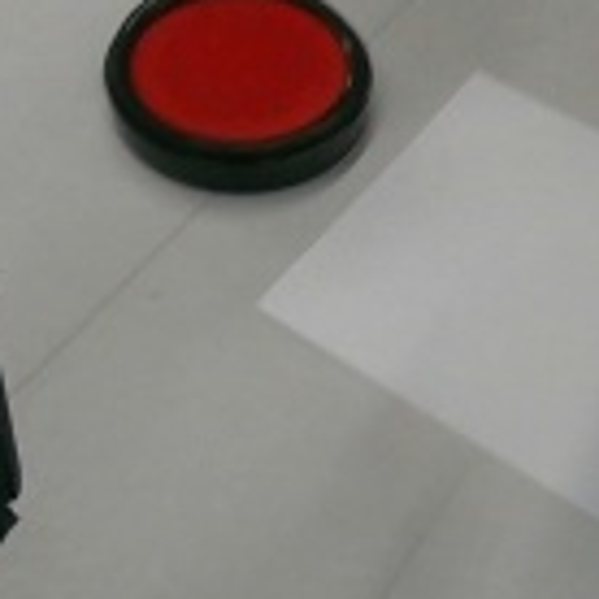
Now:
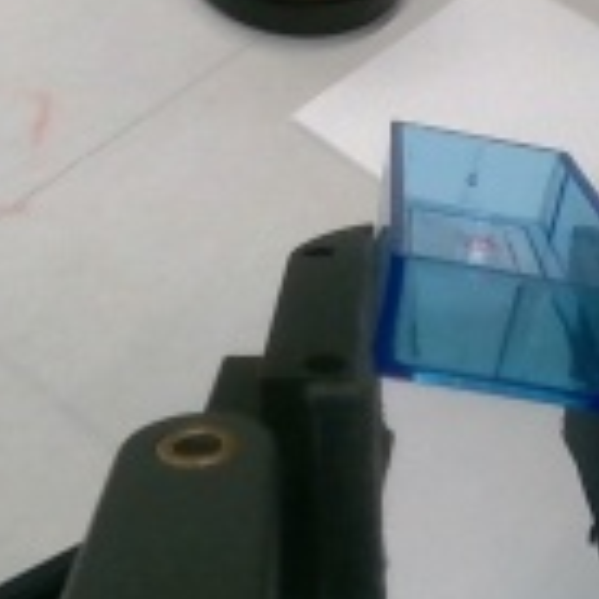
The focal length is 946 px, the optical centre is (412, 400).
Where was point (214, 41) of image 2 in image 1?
[153, 212]
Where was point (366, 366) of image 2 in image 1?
on the gripper
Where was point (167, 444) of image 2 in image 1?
on the gripper
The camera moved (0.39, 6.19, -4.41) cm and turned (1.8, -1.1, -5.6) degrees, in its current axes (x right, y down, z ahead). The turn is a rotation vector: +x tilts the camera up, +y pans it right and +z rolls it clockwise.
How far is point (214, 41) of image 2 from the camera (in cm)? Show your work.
Same point in image 1: (153, 212)
Lens distortion: small
With the camera's turn undone = (153, 212) rotated by (-1.8, 1.1, 5.6) degrees = (192, 220)
Disparity in y = 220 - 41 = 179 px
Pixels from centre = 220 - 400 = -180 px
Depth = (focal length · move down - pixels from centre · move ahead) / disparity = (946 · 6.19 - (-180) · (-4.41)) / 179 = (5855.74 - 793.8) / 179 = 5061.94 / 179 = 28.3 cm
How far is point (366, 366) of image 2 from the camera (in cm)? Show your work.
Same point in image 1: it moves with the camera, so can't triangulate
Depth ≈ 8.9 cm
